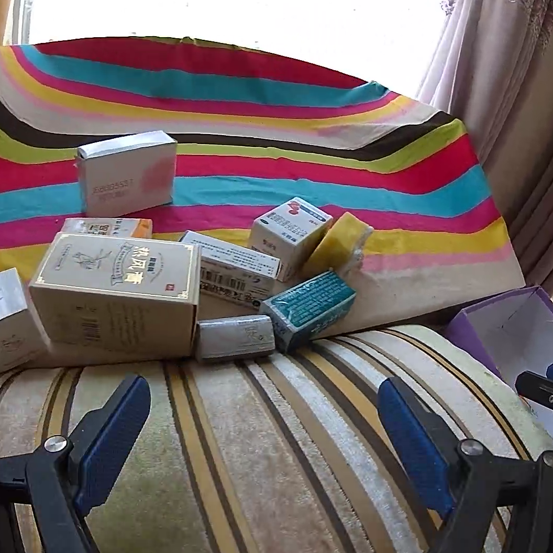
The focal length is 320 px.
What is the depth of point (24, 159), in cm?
30.7
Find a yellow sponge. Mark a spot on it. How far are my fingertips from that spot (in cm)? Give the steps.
Where the fingertips would meet: at (261, 374), depth ~ 13.1 cm
Yellow sponge: at (339, 252), depth ~ 23.5 cm
Forward = object depth - fingertip depth = 23.5 - 13.1 = 10.4 cm
Right of the fingertips ~ 5.7 cm
Down from the fingertips ~ -6.3 cm
Distance = sqrt(forward**2 + right**2 + down**2) = sqrt(10.4**2 + 5.7**2 + (-6.3)**2) = 13.4 cm
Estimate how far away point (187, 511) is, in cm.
9.8
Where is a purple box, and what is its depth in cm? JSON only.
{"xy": [516, 332], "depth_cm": 44.7}
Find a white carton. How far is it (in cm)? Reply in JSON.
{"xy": [126, 174], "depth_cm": 24.8}
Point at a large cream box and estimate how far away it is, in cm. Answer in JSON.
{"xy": [126, 294], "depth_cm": 15.5}
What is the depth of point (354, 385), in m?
0.17
